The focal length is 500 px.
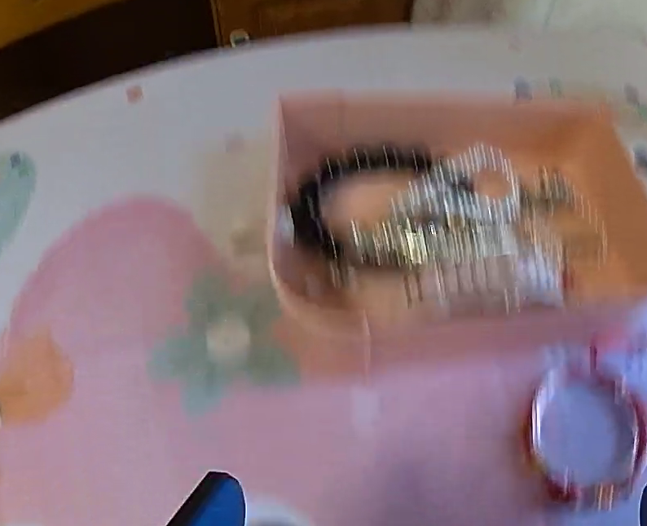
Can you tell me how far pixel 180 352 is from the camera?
22.4cm

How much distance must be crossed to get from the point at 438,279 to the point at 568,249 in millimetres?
106

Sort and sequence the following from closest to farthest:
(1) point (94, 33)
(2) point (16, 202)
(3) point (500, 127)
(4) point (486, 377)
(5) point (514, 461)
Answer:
(5) point (514, 461) → (4) point (486, 377) → (3) point (500, 127) → (2) point (16, 202) → (1) point (94, 33)

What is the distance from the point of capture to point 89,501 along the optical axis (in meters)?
0.188

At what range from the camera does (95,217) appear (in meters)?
0.278

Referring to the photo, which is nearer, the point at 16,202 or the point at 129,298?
the point at 129,298

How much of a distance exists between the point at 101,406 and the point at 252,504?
8.6 cm

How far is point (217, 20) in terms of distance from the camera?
782mm

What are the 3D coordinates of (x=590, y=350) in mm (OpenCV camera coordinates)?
(123, 39, 206)

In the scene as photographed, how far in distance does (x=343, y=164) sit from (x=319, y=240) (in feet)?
0.165

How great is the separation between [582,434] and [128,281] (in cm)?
23.2

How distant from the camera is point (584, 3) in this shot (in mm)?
381

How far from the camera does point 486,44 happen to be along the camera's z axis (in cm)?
35.8

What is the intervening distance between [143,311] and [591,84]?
0.344 m

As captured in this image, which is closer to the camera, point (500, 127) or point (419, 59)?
point (500, 127)

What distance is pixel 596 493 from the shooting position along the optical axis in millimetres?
169

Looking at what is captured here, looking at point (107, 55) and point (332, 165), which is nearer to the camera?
point (332, 165)

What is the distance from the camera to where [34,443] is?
0.204 m

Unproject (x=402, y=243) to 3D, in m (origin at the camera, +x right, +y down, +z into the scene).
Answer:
(0.030, -0.008, 0.192)

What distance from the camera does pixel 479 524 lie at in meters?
0.170

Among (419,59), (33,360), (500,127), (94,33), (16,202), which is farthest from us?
(94,33)

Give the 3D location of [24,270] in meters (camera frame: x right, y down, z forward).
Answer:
(-0.180, -0.003, 0.262)

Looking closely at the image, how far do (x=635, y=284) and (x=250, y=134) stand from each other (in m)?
0.236
